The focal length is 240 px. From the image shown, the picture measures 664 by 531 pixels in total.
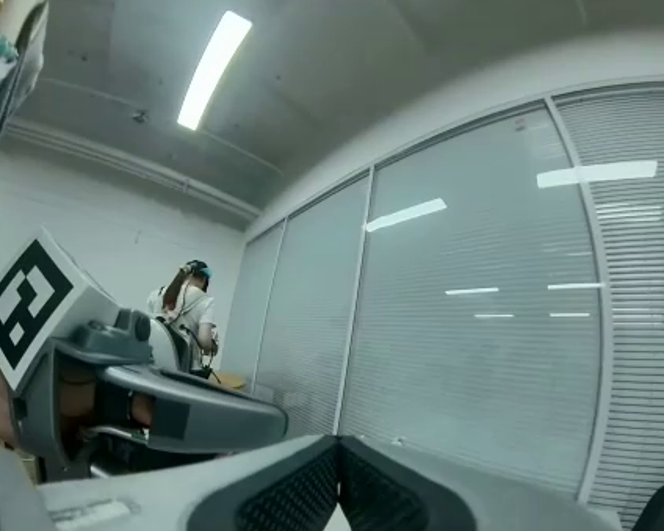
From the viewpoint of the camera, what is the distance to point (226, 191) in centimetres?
329.0

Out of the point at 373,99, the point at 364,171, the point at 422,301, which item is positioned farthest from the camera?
the point at 373,99

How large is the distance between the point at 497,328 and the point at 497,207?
20.45 inches

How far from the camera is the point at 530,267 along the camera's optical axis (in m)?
0.720

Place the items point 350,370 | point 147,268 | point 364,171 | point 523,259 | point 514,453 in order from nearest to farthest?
point 514,453
point 523,259
point 350,370
point 364,171
point 147,268

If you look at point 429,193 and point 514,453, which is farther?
point 429,193

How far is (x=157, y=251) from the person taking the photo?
2.676 meters

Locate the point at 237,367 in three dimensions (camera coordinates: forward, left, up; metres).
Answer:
(2.198, 0.995, -1.014)

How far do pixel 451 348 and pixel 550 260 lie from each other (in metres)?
0.497

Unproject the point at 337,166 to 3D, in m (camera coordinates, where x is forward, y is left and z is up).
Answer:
(2.049, -0.043, 0.855)

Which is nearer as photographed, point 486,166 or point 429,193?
point 486,166

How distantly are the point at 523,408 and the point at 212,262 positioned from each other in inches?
133.84

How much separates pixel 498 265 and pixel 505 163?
0.515m

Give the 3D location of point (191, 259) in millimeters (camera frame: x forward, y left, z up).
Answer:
(2906, 1821, 139)

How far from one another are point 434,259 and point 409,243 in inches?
7.14

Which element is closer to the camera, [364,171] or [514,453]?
[514,453]

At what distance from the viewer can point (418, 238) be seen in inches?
45.59

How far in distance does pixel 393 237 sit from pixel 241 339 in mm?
1884

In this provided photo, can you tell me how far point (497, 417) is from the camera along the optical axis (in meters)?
0.589

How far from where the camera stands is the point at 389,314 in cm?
111.5

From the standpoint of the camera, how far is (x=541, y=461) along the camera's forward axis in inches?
16.40

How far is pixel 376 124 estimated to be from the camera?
1862 mm

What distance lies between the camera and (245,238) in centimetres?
335.4
